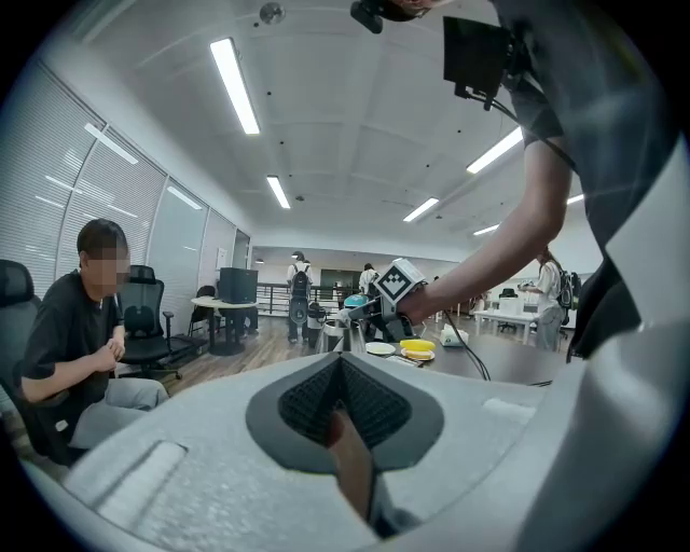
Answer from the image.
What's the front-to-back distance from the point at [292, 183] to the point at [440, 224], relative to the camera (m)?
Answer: 1.20 m
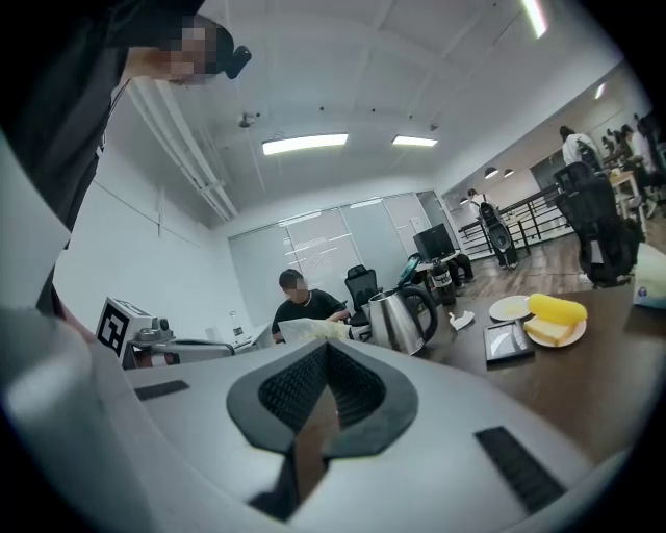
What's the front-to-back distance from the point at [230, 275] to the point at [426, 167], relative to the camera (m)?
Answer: 1.58 m
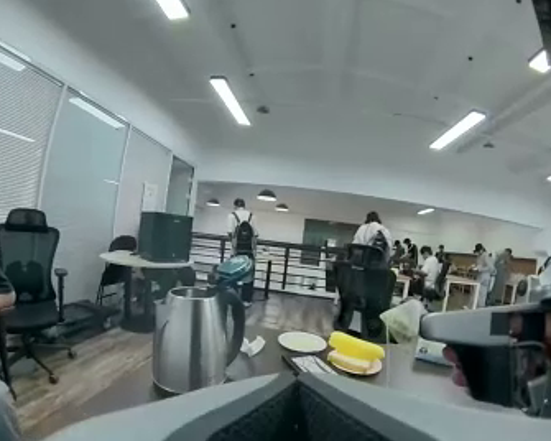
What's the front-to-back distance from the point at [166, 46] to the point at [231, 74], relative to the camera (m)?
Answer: 0.75 m
